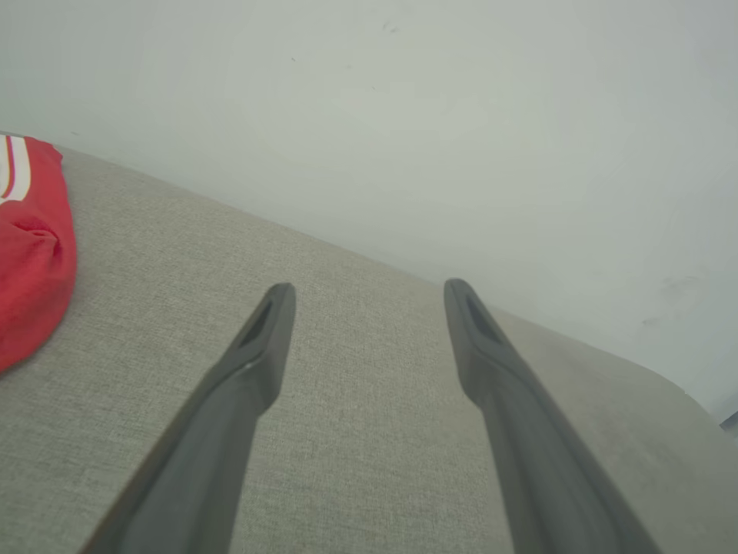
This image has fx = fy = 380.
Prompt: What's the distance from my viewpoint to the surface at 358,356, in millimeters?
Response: 315mm.

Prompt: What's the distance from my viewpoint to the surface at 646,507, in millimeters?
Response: 312mm.

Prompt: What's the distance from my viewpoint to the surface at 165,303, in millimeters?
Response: 277mm.

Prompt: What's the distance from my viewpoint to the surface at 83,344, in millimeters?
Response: 227mm.

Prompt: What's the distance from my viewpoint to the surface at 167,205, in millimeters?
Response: 392mm.

